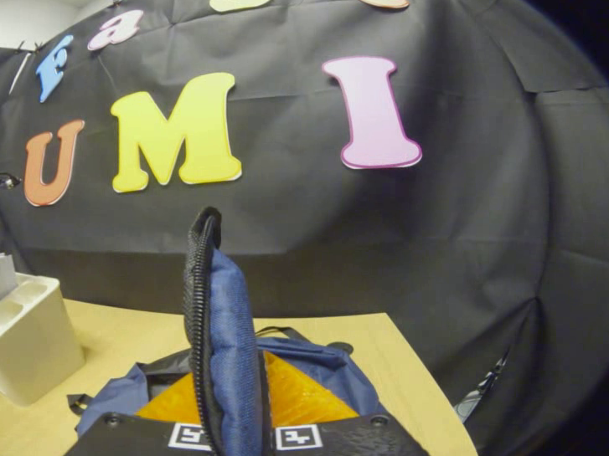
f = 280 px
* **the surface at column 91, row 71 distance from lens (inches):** 20.1
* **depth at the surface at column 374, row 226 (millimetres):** 554
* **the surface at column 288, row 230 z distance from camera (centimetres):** 55.6
